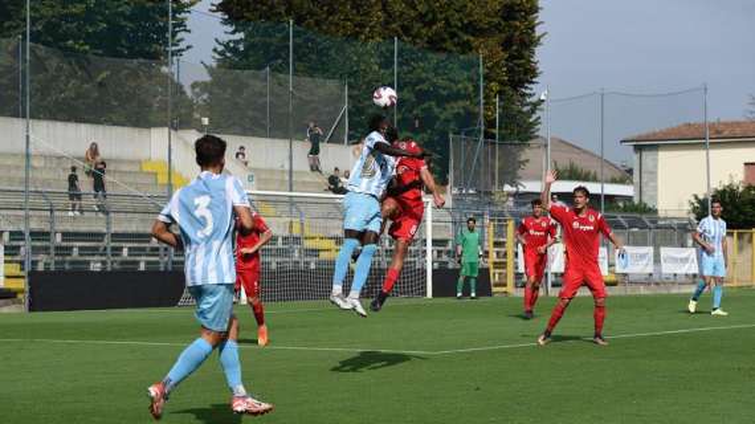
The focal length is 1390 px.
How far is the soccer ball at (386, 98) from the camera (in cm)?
1575.8
